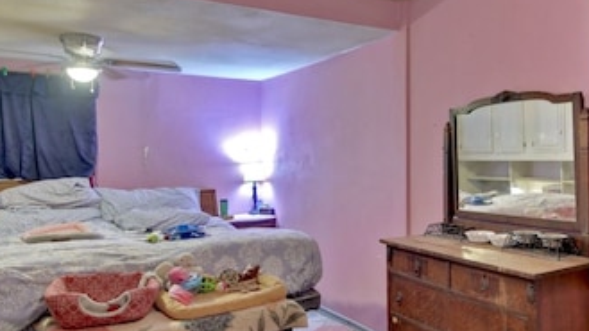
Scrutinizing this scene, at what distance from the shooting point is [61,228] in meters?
3.64

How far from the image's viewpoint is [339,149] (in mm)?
4231

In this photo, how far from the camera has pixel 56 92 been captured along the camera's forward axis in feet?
15.6

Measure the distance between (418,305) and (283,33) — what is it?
1977 mm

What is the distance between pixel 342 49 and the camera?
400 cm

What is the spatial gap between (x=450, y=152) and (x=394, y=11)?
107cm

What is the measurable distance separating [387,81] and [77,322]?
7.89 feet

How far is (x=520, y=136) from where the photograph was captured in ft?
8.40

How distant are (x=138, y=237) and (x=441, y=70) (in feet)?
7.66

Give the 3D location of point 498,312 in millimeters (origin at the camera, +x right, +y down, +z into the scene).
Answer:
(855, 611, 2103)

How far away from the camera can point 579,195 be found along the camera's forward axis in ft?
7.40

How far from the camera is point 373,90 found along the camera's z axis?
3780mm

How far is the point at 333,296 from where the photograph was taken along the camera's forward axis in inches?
170

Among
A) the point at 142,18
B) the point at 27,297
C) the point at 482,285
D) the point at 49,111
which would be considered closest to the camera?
the point at 482,285

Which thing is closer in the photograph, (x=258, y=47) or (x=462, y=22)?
(x=462, y=22)

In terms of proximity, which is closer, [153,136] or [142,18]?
[142,18]

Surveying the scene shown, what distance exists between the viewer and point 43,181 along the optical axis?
14.8ft

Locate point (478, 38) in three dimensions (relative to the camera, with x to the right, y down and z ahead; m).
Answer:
(1.04, -0.71, 2.81)

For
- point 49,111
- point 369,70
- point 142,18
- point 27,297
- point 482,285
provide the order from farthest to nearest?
1. point 49,111
2. point 369,70
3. point 142,18
4. point 27,297
5. point 482,285

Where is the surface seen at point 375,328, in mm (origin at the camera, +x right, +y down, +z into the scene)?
(599, 1181, 3764)

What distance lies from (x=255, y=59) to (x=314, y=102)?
24.6 inches

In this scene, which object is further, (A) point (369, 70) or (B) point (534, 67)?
(A) point (369, 70)

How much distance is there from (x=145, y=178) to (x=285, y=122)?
1.41 metres
